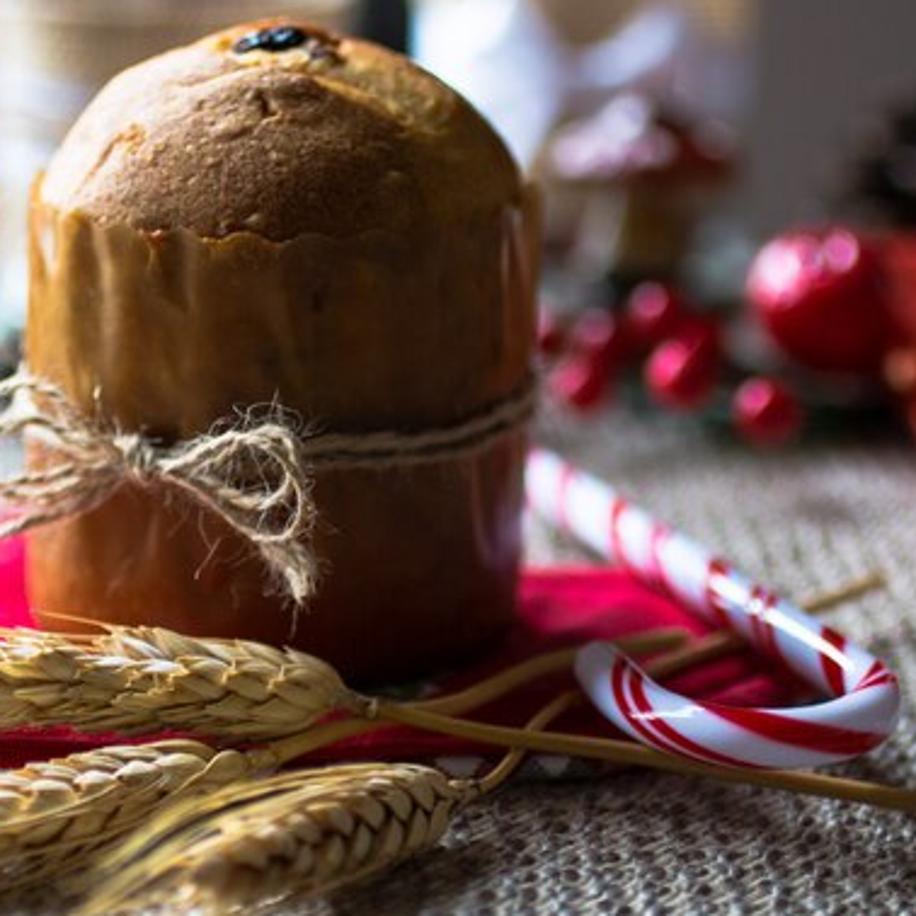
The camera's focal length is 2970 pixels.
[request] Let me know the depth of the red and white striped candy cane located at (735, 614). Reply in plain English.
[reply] Somewhere near 0.433 metres.
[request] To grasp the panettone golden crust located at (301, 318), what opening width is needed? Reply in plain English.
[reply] Just about 0.068 metres.
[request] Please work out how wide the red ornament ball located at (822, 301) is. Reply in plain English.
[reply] That'd be about 0.026 metres.
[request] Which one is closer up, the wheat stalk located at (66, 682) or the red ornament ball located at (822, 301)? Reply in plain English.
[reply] the wheat stalk
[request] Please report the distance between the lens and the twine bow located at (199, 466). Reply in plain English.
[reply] The twine bow located at (199, 466) sits about 0.399 metres away.
